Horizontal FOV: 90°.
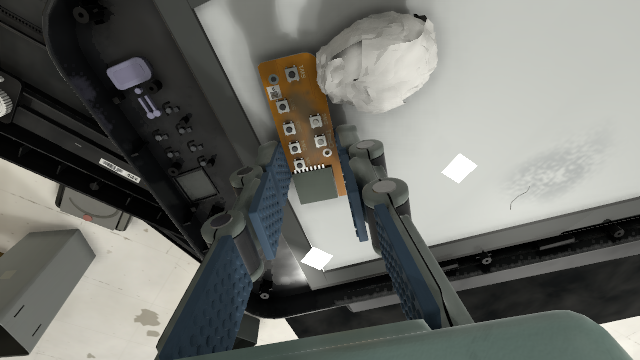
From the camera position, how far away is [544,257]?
0.233 m

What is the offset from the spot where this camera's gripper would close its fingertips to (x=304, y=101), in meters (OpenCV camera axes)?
(-0.004, -0.035, 0.000)

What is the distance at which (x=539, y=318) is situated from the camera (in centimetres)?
4.2

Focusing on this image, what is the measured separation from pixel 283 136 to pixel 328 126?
0.084ft

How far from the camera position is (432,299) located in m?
0.069

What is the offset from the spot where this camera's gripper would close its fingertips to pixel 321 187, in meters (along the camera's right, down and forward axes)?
(0.005, 0.011, 0.027)

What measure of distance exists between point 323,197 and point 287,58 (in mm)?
84

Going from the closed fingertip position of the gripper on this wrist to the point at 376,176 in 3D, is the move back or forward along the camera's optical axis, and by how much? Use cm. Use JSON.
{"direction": "back", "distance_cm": 4.4}

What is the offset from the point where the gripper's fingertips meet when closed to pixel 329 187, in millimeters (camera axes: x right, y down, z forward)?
(10, 11, 27)

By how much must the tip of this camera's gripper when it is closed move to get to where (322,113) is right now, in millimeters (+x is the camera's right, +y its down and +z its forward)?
(6, -30, 4)

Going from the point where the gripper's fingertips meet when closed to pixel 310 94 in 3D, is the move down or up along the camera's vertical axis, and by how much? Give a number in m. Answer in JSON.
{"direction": "up", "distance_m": 0.038}

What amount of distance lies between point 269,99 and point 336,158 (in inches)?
1.99

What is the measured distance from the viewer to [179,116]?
183 mm

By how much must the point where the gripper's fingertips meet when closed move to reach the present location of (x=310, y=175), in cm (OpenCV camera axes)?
(-0.1, 0.3, 2.2)

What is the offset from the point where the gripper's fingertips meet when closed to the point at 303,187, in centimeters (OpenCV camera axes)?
(-0.5, 1.1, 2.7)

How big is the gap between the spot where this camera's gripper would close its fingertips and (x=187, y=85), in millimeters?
81

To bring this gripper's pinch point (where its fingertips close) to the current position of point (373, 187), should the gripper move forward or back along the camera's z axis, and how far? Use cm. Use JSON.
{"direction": "back", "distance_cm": 5.8}

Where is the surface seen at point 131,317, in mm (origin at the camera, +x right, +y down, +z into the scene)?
(-730, 533, 1253)

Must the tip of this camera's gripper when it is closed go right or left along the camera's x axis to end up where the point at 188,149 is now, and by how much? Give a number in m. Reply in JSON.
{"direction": "left", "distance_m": 0.075}

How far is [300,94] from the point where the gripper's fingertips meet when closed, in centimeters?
3.9
